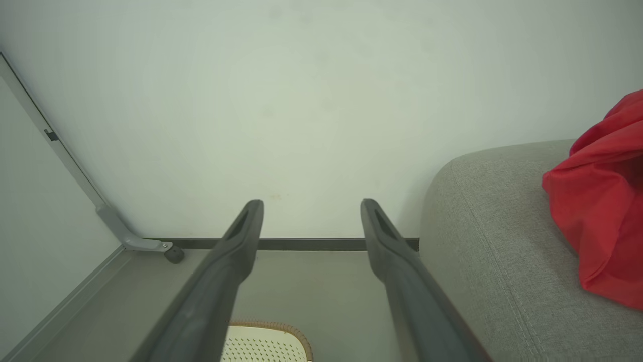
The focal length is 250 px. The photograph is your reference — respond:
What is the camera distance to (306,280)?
68.2 cm

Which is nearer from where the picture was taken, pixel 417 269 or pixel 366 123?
pixel 417 269

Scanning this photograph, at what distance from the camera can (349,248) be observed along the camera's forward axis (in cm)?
72.5

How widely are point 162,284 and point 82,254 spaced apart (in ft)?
0.870

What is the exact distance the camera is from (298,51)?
456 mm

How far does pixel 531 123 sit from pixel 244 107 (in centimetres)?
57.2

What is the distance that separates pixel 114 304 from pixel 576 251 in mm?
1051

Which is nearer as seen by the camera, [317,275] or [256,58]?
[256,58]

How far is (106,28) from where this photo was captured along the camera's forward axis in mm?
498

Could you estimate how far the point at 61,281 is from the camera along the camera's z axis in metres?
0.687

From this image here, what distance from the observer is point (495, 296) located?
0.781 ft

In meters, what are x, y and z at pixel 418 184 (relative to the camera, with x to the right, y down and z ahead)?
(0.225, -0.034, 0.566)

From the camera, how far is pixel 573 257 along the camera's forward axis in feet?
0.706

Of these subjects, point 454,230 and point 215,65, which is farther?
point 215,65

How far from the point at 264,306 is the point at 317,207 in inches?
11.57

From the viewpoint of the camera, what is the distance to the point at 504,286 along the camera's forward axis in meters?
0.235

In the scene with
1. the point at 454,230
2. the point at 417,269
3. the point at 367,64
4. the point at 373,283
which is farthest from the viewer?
the point at 373,283

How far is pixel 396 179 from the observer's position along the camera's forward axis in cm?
57.0

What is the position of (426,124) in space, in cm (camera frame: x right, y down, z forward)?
(20.9, -14.8, 48.5)

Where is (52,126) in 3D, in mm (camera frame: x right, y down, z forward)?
(-784, -213, 680)

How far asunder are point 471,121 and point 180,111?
63.6 cm

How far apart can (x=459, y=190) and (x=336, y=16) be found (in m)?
0.352

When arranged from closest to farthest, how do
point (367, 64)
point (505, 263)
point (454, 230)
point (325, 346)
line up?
1. point (505, 263)
2. point (454, 230)
3. point (367, 64)
4. point (325, 346)
